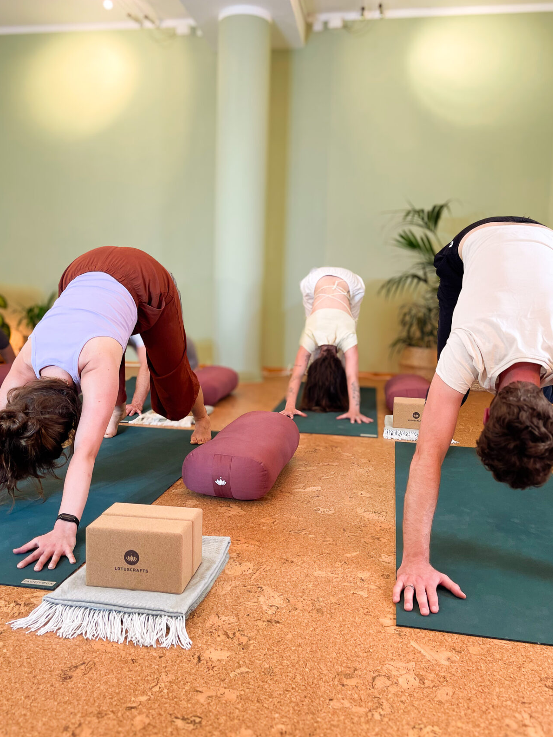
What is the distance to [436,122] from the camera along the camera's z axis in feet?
18.2

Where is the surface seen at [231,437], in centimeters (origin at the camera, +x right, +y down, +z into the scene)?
(-18, 28, 252)

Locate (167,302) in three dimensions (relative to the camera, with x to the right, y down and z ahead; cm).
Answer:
(-42, -25, 235)

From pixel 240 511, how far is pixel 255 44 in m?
4.14

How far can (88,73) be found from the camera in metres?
5.94

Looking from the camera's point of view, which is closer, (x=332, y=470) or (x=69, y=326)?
(x=69, y=326)

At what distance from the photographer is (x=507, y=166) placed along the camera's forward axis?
547cm

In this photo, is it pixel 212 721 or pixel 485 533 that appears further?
pixel 485 533

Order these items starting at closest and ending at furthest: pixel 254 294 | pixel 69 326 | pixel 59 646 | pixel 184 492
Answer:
pixel 59 646 → pixel 69 326 → pixel 184 492 → pixel 254 294

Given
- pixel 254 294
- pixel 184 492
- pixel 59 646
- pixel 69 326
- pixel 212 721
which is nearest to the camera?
pixel 212 721

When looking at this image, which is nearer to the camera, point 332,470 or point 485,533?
point 485,533

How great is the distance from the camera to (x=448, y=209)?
18.2ft

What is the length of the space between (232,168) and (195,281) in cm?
127

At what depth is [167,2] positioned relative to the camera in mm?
5342

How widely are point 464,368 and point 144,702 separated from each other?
3.43ft

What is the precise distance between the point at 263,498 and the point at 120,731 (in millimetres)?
1286

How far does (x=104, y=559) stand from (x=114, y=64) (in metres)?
5.64

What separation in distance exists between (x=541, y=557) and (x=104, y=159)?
5449mm

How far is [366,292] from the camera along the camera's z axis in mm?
5824

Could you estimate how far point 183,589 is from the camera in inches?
62.4

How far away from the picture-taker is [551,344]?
150 cm

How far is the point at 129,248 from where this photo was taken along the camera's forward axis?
7.54 ft

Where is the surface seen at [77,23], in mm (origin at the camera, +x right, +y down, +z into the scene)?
(-1940, -3355, 5860)
